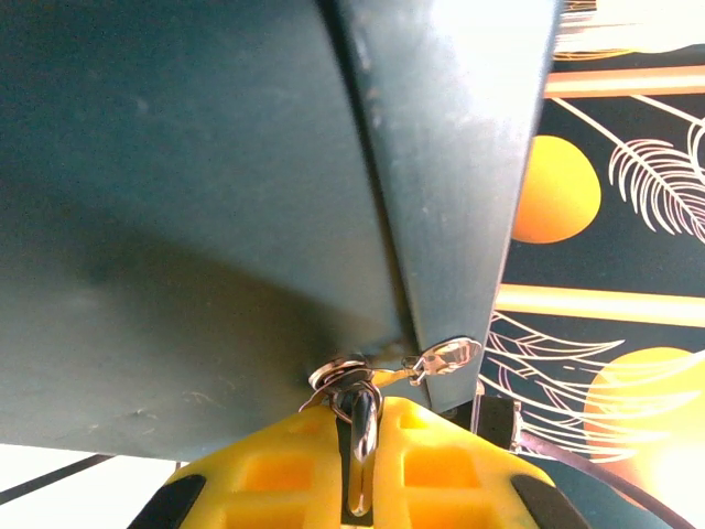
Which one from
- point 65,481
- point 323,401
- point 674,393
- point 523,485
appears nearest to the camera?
point 523,485

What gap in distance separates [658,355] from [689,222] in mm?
202

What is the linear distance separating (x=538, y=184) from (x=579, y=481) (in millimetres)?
454

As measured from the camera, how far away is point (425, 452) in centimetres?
7.1

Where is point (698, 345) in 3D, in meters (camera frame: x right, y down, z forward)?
(0.499, 0.112, 0.617)

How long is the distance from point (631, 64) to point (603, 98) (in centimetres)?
6.6

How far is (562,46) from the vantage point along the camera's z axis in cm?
69.8

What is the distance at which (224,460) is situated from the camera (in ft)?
0.222

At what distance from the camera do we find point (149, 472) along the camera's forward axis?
0.590 feet

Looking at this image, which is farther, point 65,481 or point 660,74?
point 660,74

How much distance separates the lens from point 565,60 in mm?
705

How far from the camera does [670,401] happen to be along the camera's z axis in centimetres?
61.9

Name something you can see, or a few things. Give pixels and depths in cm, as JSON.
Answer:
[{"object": "thin grey metal key", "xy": [361, 446], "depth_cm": 7.1}]

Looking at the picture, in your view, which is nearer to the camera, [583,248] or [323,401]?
[323,401]

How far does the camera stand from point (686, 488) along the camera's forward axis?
1.987 feet

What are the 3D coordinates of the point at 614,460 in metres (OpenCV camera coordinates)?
(0.386, 0.282, 0.631)

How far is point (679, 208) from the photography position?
64.1cm

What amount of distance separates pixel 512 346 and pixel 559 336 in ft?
0.230
